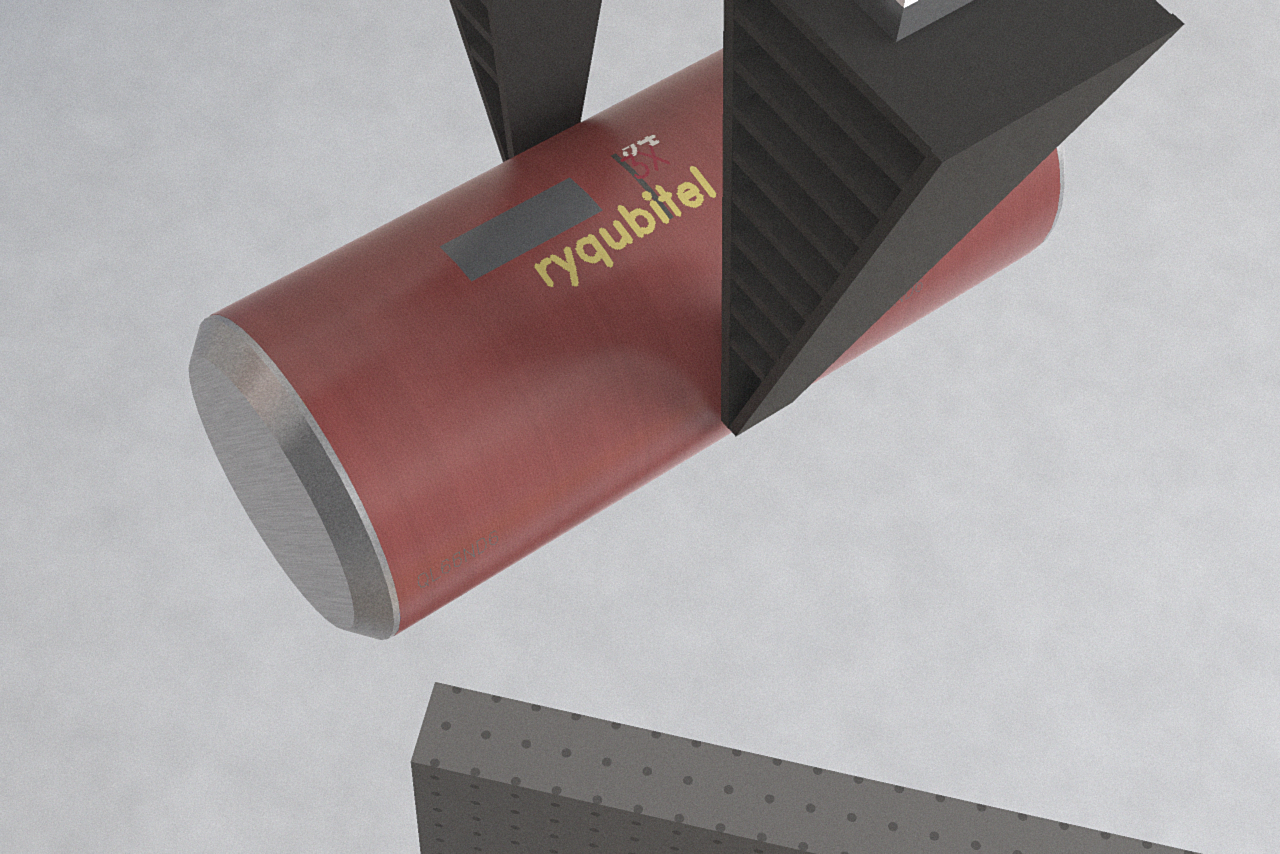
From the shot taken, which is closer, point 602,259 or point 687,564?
point 602,259

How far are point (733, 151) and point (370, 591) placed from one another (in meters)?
0.082

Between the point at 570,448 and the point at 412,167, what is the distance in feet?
5.796

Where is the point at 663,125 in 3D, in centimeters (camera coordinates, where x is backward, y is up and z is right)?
(-31.4, 4.4, 0.3)

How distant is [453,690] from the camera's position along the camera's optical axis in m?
0.480

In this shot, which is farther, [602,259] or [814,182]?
[602,259]

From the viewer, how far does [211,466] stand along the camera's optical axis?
184.6 centimetres

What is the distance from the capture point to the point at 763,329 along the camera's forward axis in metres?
0.284

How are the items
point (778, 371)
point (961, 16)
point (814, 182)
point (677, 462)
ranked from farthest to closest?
point (677, 462) → point (778, 371) → point (814, 182) → point (961, 16)

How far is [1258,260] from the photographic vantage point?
2.022m

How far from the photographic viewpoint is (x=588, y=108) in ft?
6.844

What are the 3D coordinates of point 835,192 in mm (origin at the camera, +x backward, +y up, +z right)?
(-242, 27, 22)

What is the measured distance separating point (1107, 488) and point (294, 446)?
1656 millimetres

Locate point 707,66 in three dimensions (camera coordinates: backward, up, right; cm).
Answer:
(-32.7, 5.5, 1.0)

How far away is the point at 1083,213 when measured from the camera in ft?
6.704

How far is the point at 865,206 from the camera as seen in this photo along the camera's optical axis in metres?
0.241

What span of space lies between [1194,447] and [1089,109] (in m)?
1.726

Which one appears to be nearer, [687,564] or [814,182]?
[814,182]

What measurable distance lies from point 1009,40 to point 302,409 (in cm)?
11.1

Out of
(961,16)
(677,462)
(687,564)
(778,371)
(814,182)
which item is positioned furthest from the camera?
(687,564)

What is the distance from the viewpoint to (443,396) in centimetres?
28.9

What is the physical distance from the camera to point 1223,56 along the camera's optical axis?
2163 mm

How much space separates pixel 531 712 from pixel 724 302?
0.688 feet
